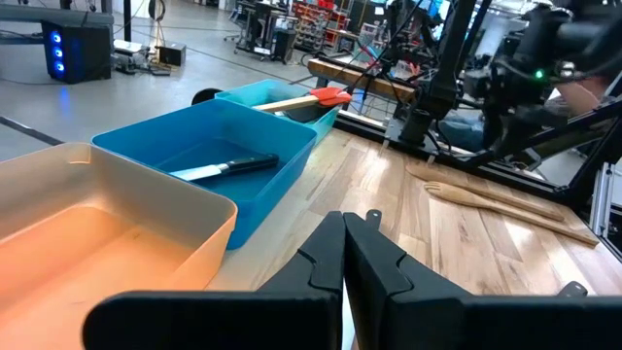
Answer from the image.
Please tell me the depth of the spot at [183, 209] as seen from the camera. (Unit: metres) 0.290 metres
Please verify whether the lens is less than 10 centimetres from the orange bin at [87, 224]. no
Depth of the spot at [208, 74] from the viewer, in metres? 4.173 metres
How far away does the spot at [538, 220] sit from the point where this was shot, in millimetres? 559 millimetres
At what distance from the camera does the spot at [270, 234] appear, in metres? 0.361 metres
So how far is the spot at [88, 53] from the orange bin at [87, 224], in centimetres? 348.2 centimetres
